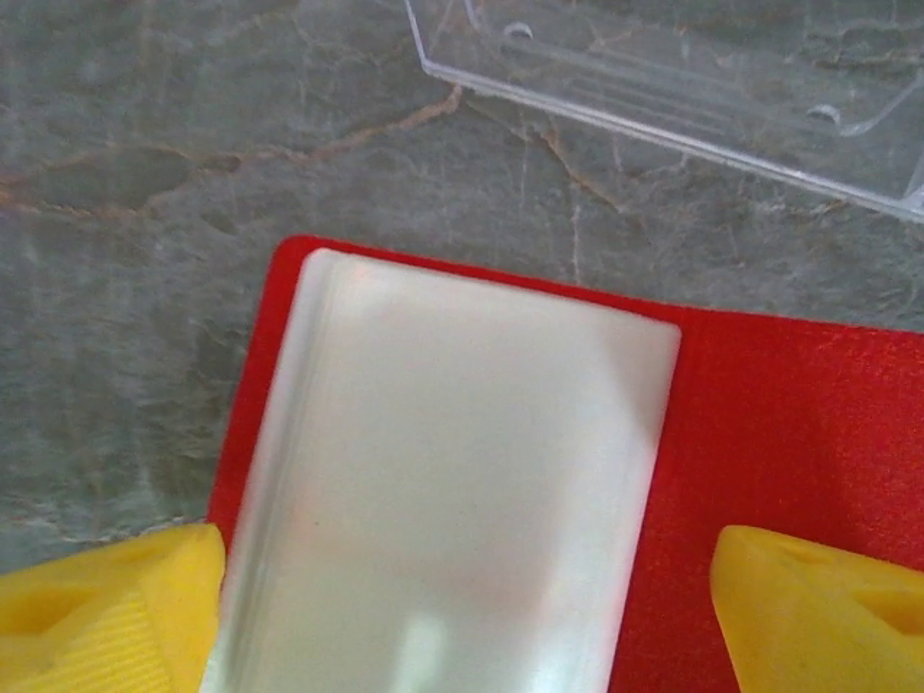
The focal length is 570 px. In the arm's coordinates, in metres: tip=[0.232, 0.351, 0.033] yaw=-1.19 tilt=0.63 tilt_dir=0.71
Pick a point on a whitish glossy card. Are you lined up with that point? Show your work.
Whitish glossy card: pixel (462, 477)
Where the gripper would land if it went straight down: (474, 549)
Offset right in the image ≈ -0.002 m
Offset up in the image ≈ 0.013 m
Image right, in the arm's axes = (cos(yaw), sin(yaw)) = (cos(-1.19), sin(-1.19)) = (0.372, -0.928)
Image up, in the arm's axes = (-sin(yaw), cos(yaw)) = (0.928, 0.372)
Move = offset right × image right + offset up × image up = -0.002 × (0.372, -0.928) + 0.013 × (0.928, 0.372) = (0.011, 0.007) m
New position = tip + move = (0.232, 0.351) + (0.011, 0.007) = (0.243, 0.358) m
Distance to move = √(0.011² + 0.007²) = 0.013 m
Lined up (within 0.02 m)? 0.013 < 0.02, so yes
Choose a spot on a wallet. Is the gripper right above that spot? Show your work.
Wallet: pixel (780, 419)
Where the gripper would land if it went straight down: (474, 549)
Offset right in the image ≈ 0.052 m
Offset up in the image ≈ 0.022 m
Image right, in the arm's axes = (cos(yaw), sin(yaw)) = (cos(-1.19), sin(-1.19)) = (0.372, -0.928)
Image up, in the arm's axes = (-sin(yaw), cos(yaw)) = (0.928, 0.372)
Move = offset right × image right + offset up × image up = 0.052 × (0.372, -0.928) + 0.022 × (0.928, 0.372) = (0.040, -0.040) m
New position = tip + move = (0.232, 0.351) + (0.040, -0.040) = (0.272, 0.311) m
Distance to move = √(0.040² + (-0.040)²) = 0.057 m
Lined up (within 0.02 m)? 0.057 ≥ 0.02, so no
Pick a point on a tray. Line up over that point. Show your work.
Tray: pixel (679, 72)
Where the gripper would land if it went straight down: (474, 549)
Offset right in the image ≈ 0.040 m
Offset up in the image ≈ 0.091 m
Image right, in the arm's axes = (cos(yaw), sin(yaw)) = (cos(-1.19), sin(-1.19)) = (0.372, -0.928)
Image up, in the arm's axes = (-sin(yaw), cos(yaw)) = (0.928, 0.372)
Move = offset right × image right + offset up × image up = 0.040 × (0.372, -0.928) + 0.091 × (0.928, 0.372) = (0.099, -0.003) m
New position = tip + move = (0.232, 0.351) + (0.099, -0.003) = (0.331, 0.348) m
Distance to move = √(0.099² + (-0.003)²) = 0.099 m
Lined up before moving (within 0.02 m)? 0.099 ≥ 0.02, so no
